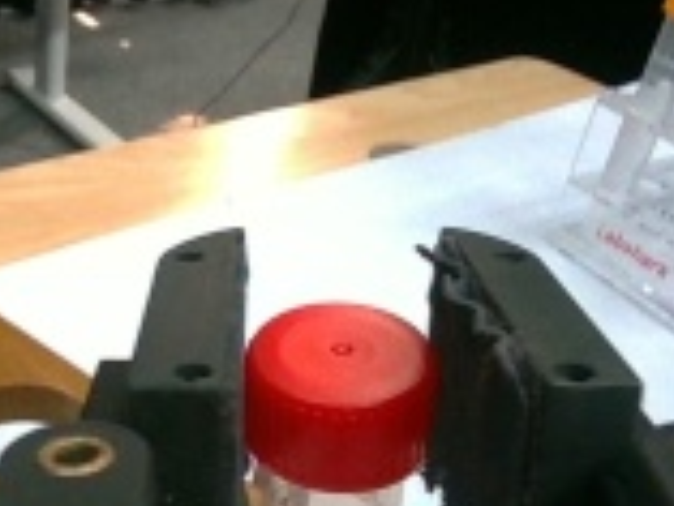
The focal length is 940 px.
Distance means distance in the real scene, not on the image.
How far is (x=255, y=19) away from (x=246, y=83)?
476mm

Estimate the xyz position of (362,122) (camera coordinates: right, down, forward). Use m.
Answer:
(0.014, -0.078, 0.564)

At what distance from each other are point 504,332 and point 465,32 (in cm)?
156.5

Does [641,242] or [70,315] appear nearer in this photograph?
[70,315]

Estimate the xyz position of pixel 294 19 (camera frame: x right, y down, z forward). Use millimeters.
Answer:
(-128, -662, 2664)

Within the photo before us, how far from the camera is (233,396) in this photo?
0.077m

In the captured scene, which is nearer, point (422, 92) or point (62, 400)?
point (62, 400)

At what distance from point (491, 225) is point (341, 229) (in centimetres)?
7.7

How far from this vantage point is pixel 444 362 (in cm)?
9.5

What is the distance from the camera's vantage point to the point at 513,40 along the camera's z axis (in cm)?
150.9

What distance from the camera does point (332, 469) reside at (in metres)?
0.089

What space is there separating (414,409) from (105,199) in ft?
1.171

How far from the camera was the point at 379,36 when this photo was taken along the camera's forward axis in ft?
5.418

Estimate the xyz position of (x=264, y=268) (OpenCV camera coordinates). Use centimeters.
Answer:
(-2.9, 0.6, 36.7)

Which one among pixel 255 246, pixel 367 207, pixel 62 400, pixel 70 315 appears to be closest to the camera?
pixel 62 400

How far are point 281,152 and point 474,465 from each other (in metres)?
0.430

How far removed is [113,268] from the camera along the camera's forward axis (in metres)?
0.345

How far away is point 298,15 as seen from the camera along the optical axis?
269.4cm

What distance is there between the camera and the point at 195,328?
8.5cm

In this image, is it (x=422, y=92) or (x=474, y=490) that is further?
(x=422, y=92)

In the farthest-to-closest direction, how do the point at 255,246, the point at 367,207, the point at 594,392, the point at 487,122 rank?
the point at 487,122 → the point at 367,207 → the point at 255,246 → the point at 594,392

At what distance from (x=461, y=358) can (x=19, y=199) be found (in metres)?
0.358

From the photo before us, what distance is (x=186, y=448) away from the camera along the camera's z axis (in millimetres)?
76
